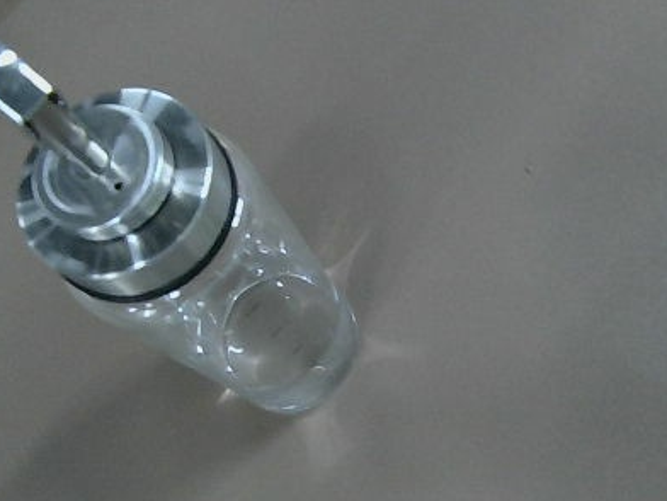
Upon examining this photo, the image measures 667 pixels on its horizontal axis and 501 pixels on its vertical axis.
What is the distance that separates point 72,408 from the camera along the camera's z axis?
0.357 m

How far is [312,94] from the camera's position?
382mm

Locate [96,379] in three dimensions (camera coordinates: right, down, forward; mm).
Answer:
(-108, 59, 359)

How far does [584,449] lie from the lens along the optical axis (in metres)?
0.302

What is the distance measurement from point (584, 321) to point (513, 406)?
4.6 centimetres

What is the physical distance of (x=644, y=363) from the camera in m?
0.308

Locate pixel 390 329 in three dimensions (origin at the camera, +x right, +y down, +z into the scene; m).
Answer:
(0.025, 0.034, 0.336)

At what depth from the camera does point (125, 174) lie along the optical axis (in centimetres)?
18.5

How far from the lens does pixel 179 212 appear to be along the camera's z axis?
0.188 meters

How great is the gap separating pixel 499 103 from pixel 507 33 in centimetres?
3.6

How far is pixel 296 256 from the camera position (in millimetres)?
257

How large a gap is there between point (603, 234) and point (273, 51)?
7.16 inches

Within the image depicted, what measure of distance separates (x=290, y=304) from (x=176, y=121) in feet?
0.256

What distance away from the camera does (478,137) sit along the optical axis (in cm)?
35.6

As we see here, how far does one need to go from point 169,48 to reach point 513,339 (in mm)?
228

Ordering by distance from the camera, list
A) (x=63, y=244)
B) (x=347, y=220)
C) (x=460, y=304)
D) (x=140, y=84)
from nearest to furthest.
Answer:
(x=63, y=244), (x=460, y=304), (x=347, y=220), (x=140, y=84)

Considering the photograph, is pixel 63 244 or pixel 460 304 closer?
pixel 63 244

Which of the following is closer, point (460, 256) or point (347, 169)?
point (460, 256)

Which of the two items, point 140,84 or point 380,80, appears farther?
point 140,84

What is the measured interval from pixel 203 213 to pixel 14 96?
0.050 m

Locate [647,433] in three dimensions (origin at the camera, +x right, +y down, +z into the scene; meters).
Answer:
(0.122, 0.071, 0.299)

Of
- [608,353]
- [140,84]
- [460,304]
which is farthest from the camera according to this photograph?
[140,84]

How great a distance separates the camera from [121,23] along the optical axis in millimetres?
422
